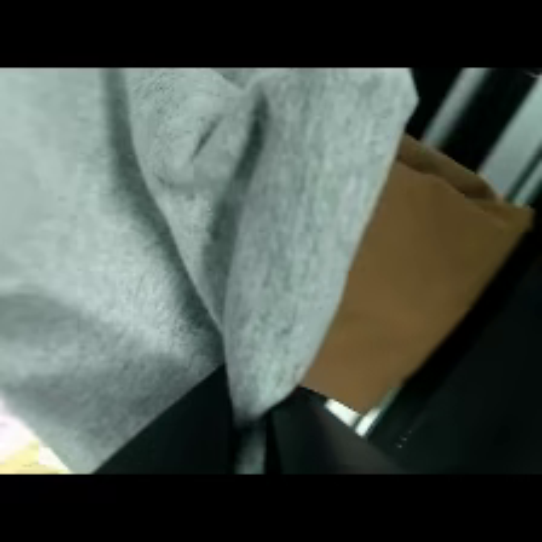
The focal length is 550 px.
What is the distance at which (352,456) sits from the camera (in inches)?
5.11

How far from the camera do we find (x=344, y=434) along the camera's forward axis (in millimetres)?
139

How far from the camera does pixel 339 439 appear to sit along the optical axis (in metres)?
0.134
